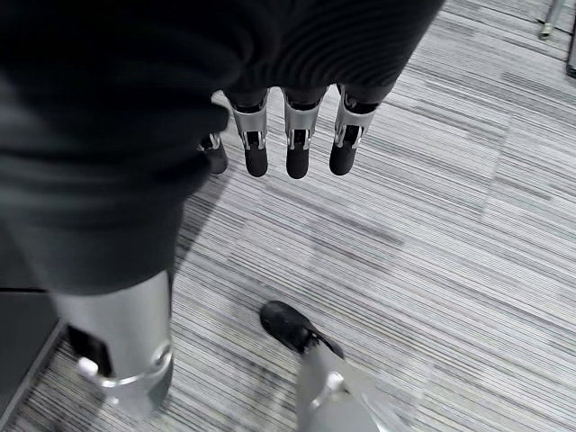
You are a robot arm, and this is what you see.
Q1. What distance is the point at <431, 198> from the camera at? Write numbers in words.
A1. Sixty-one centimetres.

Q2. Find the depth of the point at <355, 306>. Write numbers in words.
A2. Fifty-six centimetres.

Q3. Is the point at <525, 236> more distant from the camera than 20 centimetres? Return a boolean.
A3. True

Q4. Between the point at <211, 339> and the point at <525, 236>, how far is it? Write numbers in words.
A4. Sixty-seven centimetres.

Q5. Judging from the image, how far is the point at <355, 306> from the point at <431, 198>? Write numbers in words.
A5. Twenty-nine centimetres.

